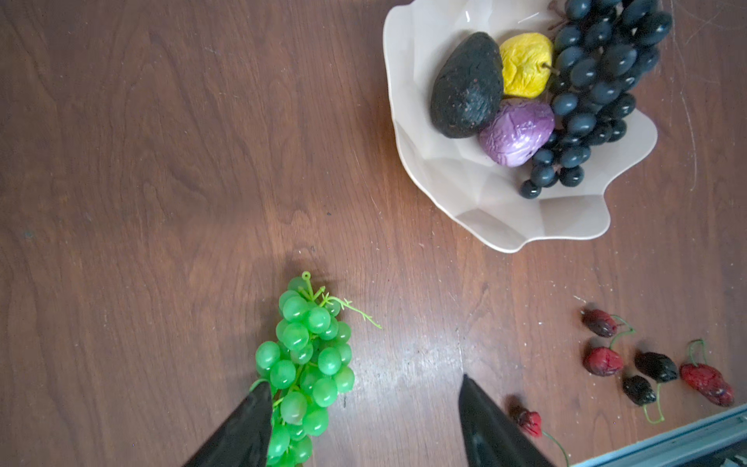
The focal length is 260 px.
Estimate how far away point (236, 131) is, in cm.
23.5
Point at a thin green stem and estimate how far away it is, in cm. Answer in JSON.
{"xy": [546, 433], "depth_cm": 29.3}
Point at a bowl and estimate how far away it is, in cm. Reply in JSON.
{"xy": [470, 187], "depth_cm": 25.7}
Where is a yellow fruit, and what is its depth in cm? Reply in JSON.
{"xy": [527, 49], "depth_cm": 22.7}
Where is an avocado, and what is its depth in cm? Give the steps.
Pixel: (468, 86)
Opposite edges: (441, 69), (499, 105)
Apparent size = √((499 − 441)² + (105 − 69)²) = 68 px
Real size ≈ 5.9 cm
Depth = focal length × real size ÷ apparent size = 260 × 5.9 ÷ 68 = 22.6 cm
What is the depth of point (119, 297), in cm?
21.7
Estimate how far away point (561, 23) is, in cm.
23.7
